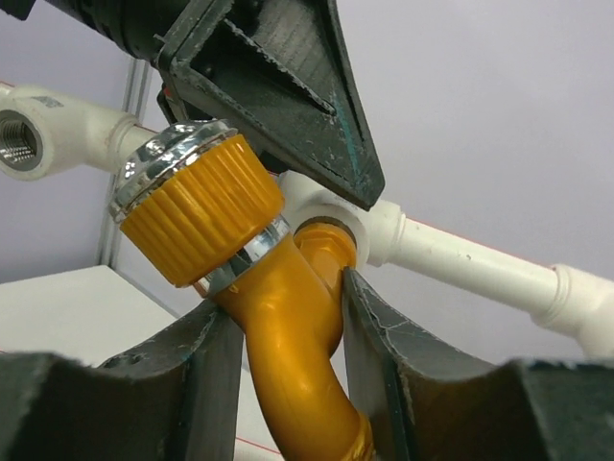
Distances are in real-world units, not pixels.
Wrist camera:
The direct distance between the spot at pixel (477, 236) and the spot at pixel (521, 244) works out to 49mm.
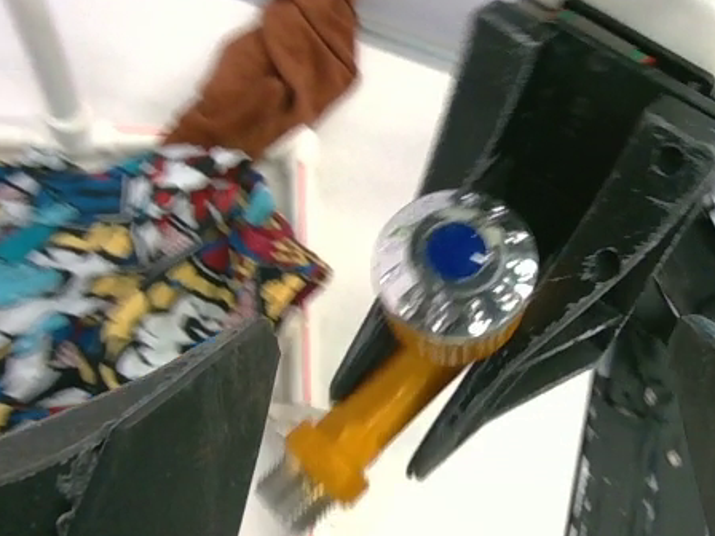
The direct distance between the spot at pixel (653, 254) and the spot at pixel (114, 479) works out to 146mm.
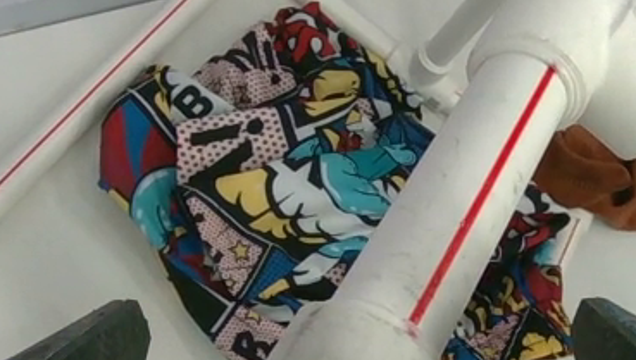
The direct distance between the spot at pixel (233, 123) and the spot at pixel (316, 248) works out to 110mm.
